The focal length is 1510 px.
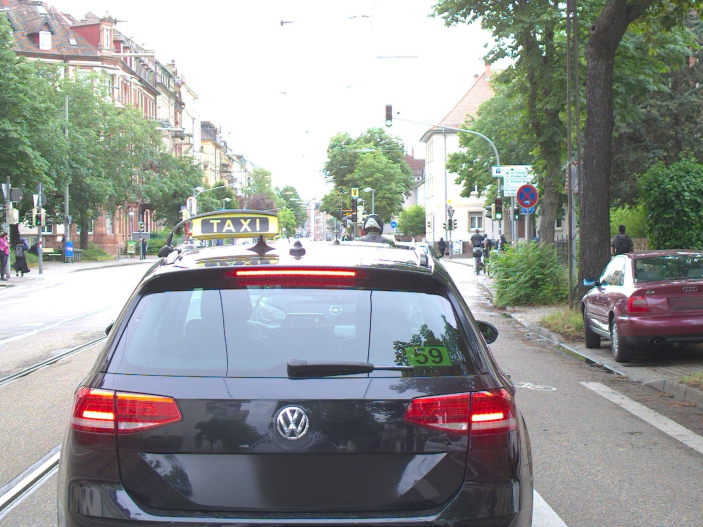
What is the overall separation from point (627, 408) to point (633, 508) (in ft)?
18.3

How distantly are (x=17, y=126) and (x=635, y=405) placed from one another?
6438 cm

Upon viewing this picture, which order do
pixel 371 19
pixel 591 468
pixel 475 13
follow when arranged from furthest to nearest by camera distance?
pixel 475 13 > pixel 371 19 > pixel 591 468

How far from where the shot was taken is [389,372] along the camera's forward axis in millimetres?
4985

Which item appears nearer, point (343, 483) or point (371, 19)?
point (343, 483)

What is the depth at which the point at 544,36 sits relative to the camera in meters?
34.7

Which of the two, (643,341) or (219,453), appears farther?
(643,341)

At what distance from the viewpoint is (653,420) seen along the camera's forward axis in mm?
13360

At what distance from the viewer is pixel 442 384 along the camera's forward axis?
491 centimetres

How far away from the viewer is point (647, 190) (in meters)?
42.1

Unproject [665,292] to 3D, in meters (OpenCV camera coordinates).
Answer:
(3.90, 0.35, 18.70)

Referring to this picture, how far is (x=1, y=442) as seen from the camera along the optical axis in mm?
11178

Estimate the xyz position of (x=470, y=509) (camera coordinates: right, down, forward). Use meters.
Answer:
(0.40, 0.82, 5.06)

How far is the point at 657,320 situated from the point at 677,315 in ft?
0.81

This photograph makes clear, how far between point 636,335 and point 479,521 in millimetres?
14422

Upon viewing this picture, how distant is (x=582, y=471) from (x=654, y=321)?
8.86 m

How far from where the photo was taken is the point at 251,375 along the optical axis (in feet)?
16.5

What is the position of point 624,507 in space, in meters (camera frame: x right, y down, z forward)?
(1.59, 1.41, 8.76)

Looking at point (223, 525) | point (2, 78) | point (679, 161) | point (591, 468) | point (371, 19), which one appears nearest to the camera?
point (223, 525)

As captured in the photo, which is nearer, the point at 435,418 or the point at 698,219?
the point at 435,418

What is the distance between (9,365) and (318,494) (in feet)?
44.8

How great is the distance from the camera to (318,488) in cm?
500

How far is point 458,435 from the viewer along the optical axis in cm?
508
